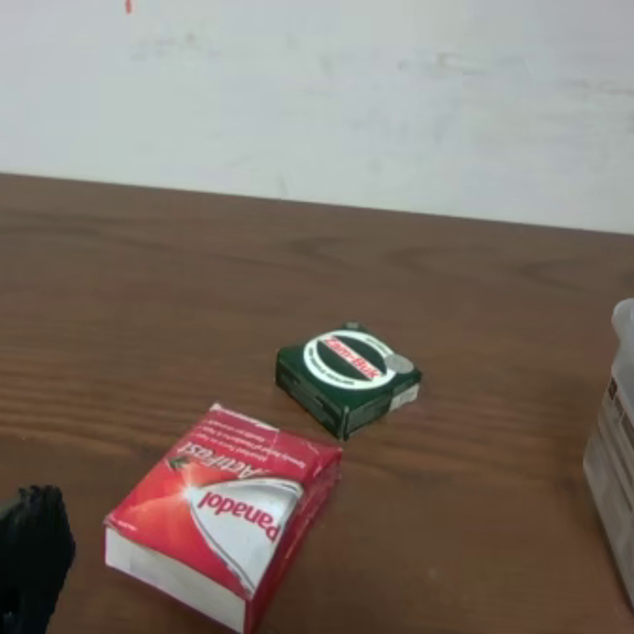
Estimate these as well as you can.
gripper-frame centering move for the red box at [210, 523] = 0.055 m left / 0.118 m down
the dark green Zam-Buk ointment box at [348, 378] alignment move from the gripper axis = 0.001 m right / 0.122 m down
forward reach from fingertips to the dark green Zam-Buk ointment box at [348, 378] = 0.221 m
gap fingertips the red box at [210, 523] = 0.171 m
